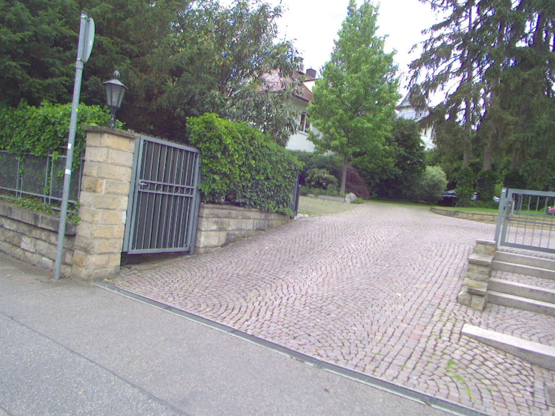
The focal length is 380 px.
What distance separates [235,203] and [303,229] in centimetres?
189

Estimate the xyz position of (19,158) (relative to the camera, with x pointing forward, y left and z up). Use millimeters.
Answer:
(6434, 4432, 821)

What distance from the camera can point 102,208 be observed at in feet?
17.1

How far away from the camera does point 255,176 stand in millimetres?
8068

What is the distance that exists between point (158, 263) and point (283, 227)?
3454mm

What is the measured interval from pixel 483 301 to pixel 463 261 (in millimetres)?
2032

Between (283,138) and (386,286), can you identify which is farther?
(283,138)

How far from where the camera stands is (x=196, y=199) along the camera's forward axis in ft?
22.6

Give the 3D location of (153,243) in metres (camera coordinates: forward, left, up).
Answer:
(6.22, 2.07, -0.56)

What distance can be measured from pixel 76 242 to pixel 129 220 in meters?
0.77

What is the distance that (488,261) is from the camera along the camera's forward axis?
5.74 metres

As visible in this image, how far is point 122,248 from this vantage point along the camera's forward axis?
5.57 m

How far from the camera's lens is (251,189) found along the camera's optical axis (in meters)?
8.06

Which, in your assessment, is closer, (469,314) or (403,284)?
(469,314)

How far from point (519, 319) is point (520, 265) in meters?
2.25

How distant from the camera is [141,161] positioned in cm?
585

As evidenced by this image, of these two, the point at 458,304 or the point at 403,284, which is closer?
the point at 458,304

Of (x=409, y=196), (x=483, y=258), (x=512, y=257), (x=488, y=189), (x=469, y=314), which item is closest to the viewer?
(x=469, y=314)

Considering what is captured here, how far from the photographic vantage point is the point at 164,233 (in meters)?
6.38

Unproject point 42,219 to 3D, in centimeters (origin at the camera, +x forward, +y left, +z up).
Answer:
(571, 360, -17)

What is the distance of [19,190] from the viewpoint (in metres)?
6.55

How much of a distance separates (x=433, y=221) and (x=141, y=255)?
9639 mm

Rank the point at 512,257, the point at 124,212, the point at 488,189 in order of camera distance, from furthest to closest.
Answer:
the point at 488,189 → the point at 512,257 → the point at 124,212
